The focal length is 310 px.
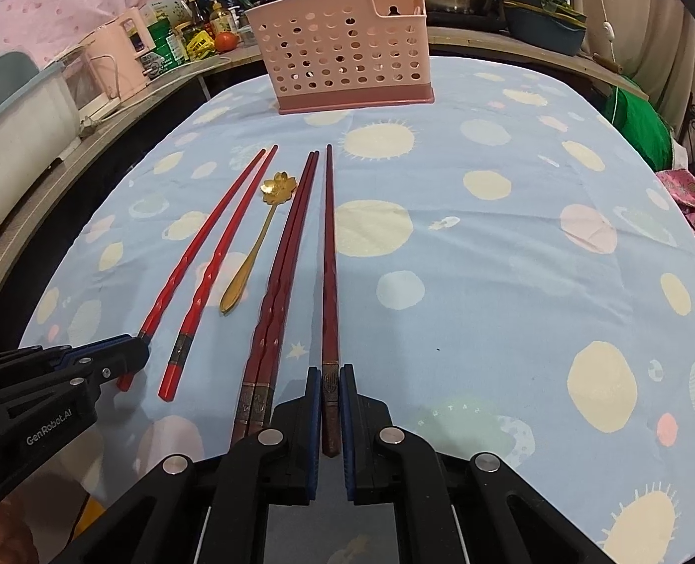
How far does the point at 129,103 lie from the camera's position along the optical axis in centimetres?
44.6

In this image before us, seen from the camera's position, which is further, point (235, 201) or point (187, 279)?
point (235, 201)

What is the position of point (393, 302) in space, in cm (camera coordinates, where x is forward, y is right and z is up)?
(15.3, 2.3, -1.0)

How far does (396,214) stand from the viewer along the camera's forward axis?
0.19 meters

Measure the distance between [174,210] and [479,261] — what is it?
0.823 feet

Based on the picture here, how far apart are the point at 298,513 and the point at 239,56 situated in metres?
0.87

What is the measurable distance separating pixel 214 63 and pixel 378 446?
802mm

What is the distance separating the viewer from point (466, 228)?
0.17 metres

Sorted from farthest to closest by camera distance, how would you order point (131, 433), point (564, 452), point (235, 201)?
1. point (235, 201)
2. point (131, 433)
3. point (564, 452)

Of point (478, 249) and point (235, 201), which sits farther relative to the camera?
point (235, 201)

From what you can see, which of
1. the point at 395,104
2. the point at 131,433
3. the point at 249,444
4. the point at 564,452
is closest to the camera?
the point at 249,444

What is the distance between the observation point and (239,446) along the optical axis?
6.8 centimetres

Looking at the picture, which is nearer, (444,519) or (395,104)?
(444,519)

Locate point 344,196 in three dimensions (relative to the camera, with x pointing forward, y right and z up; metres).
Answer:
(0.210, -0.002, 0.060)

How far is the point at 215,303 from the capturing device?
6.71 inches

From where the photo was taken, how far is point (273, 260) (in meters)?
0.18

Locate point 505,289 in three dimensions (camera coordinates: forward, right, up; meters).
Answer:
(0.147, 0.083, -0.003)

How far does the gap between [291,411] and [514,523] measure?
0.07 meters

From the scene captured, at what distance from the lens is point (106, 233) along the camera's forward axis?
0.26m

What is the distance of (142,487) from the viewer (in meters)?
0.05

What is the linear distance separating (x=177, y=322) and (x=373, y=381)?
4.82 inches

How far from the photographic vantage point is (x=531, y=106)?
279 millimetres

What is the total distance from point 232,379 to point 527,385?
0.461 feet
